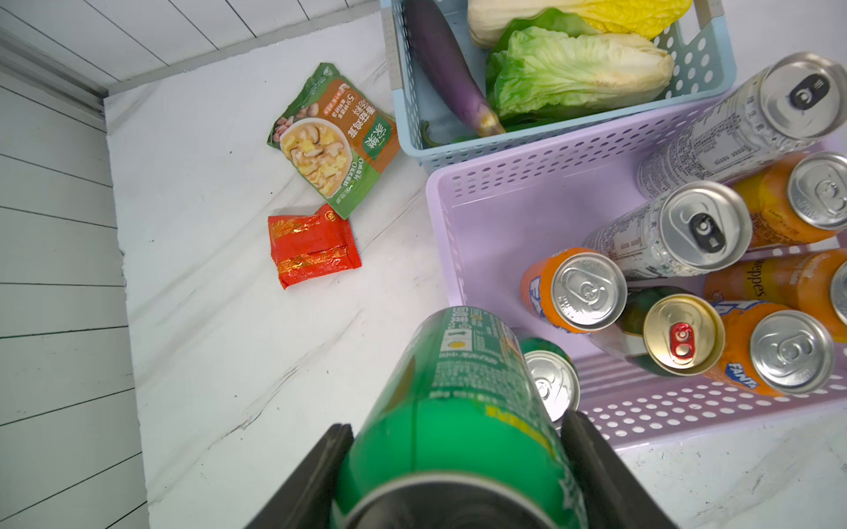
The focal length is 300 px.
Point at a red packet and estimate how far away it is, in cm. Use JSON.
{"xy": [312, 244], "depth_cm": 33.6}
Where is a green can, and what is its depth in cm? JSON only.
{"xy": [453, 389], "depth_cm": 7.2}
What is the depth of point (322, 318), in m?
0.351
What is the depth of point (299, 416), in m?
0.347
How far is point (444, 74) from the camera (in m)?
0.294
